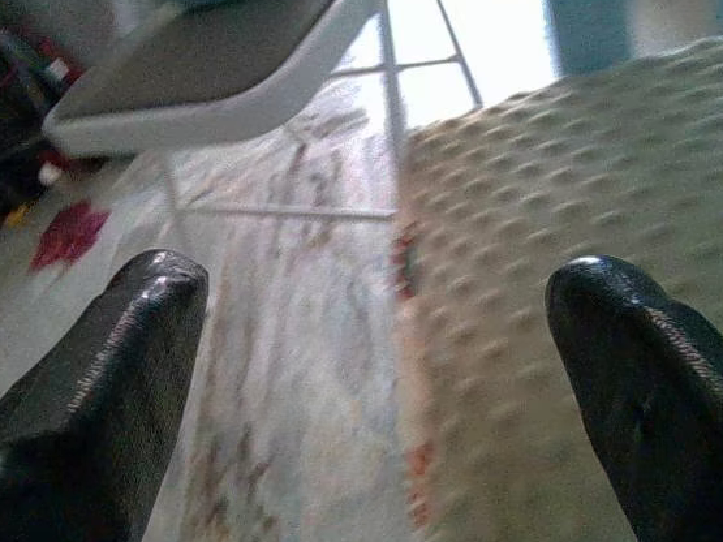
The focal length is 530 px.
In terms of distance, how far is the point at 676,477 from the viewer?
68 mm

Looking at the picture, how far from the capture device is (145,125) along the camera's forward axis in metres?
0.48

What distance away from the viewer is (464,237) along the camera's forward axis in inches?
10.01

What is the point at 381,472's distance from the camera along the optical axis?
630 millimetres

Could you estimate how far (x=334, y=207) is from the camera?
0.93 m

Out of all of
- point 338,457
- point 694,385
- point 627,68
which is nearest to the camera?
point 694,385

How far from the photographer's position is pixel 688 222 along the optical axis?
20.9 centimetres

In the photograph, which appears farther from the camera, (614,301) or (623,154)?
(623,154)

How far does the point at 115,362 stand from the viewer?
0.07 m

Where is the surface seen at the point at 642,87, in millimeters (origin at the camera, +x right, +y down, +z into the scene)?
(145, -95, 275)

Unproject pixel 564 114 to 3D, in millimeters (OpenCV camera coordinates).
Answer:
(109, -85, 286)

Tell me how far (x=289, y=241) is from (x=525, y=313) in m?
0.73

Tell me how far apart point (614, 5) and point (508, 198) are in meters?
0.14

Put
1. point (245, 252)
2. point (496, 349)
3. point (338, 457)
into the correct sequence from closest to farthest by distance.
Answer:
point (496, 349), point (338, 457), point (245, 252)

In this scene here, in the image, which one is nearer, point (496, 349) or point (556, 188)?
point (496, 349)

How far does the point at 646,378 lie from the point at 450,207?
0.680 ft

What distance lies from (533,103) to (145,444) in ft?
0.96

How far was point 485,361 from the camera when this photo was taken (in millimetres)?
207

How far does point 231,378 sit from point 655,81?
68.4 cm

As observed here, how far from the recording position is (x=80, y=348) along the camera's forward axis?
2.61 inches

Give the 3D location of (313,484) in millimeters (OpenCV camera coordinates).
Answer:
(-59, 259, 653)

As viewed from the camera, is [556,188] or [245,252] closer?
[556,188]

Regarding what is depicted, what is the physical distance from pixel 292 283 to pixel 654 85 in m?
0.66
